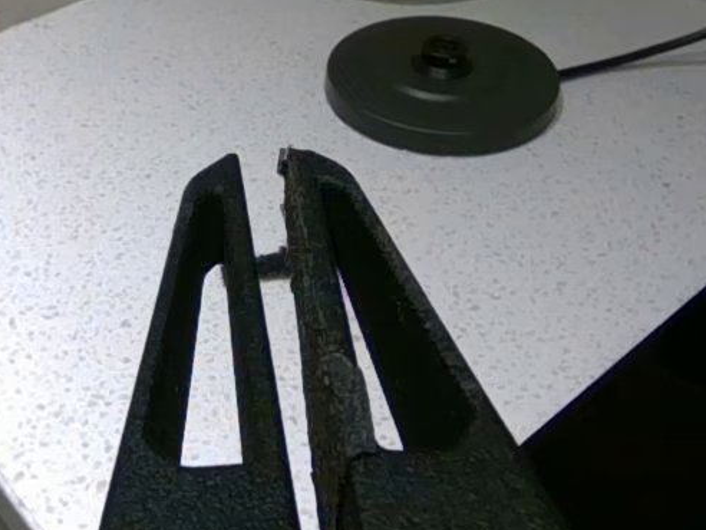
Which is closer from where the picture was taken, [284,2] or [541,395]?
[541,395]

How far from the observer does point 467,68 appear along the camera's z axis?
1.880ft

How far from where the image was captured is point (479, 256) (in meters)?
0.48

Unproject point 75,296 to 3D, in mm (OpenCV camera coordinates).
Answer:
(-138, 16, 441)

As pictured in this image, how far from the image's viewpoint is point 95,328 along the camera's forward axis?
42.5 cm

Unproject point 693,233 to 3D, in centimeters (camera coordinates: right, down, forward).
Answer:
(17.0, -1.7, 50.5)

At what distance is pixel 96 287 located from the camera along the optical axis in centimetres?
44.5

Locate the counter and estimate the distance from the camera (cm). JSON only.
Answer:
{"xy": [27, 147], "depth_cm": 52.6}

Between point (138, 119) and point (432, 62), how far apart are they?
18.4 centimetres

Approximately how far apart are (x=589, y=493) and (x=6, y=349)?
0.840 ft

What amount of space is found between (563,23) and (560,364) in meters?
0.32

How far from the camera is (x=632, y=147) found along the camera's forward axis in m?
0.56

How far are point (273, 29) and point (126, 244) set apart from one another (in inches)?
9.56

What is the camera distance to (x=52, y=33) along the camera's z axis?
2.061ft

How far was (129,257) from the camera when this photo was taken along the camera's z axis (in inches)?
18.18

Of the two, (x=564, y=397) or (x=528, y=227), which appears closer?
(x=564, y=397)

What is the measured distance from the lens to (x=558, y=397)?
1.369 feet

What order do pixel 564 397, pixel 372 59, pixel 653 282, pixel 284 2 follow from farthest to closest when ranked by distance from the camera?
pixel 284 2, pixel 372 59, pixel 653 282, pixel 564 397
